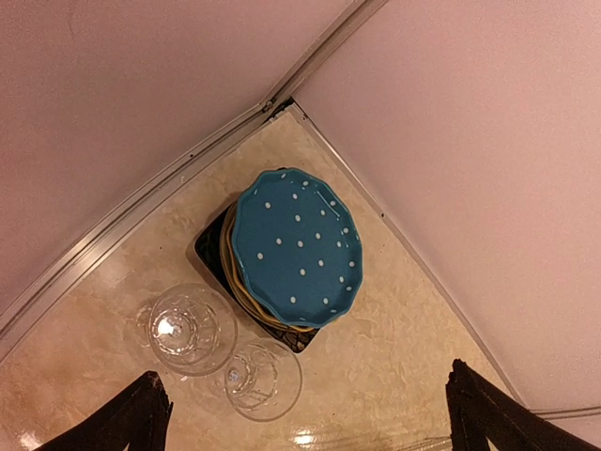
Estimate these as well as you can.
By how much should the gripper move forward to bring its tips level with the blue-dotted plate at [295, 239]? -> 29.5 cm ahead.
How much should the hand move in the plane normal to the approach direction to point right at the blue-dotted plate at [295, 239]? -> You'd move 0.7 cm left and 10.5 cm down.
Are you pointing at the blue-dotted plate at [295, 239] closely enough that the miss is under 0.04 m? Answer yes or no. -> No
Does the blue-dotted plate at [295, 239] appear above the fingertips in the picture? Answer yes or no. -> Yes.
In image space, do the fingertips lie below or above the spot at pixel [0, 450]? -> In the picture, the fingertips are above the spot at pixel [0, 450].
